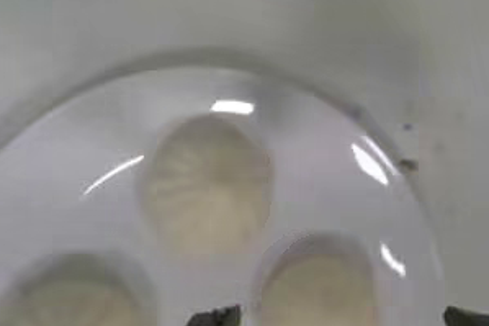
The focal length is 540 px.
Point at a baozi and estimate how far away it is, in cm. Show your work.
Location: (318, 297)
Endpoints: (259, 307), (376, 307)
Span in the image = 376 - 259 = 117 px
Actual span ≈ 8.4 cm
Depth = focal length * actual span / span in the image = 540 * 8.4 / 117 = 38.8 cm
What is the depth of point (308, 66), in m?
0.39
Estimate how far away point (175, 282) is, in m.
0.34
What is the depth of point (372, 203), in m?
0.38
